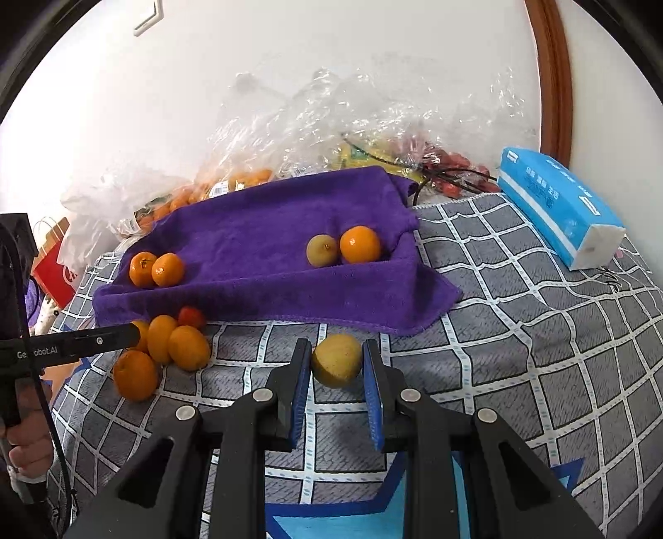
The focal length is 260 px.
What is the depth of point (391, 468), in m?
0.100
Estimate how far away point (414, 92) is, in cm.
33.8
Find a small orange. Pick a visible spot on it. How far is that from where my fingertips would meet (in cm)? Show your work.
Where the fingertips would meet: at (338, 352), depth ≈ 12.9 cm
Small orange: at (360, 246), depth ≈ 19.6 cm
Ahead = object depth - fingertip depth = 19.6 - 12.9 = 6.7 cm
Right of the fingertips ≈ 1.7 cm
Down from the fingertips ≈ -6.4 cm
Distance = √(ahead² + right² + down²) = √(6.7² + 1.7² + (-6.4)²) = 9.4 cm
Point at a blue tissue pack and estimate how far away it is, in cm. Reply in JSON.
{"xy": [535, 191], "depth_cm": 19.0}
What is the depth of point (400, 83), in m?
0.332
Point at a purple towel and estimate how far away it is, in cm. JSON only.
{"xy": [240, 244], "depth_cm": 28.1}
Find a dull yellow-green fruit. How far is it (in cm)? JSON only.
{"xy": [337, 356], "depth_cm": 10.9}
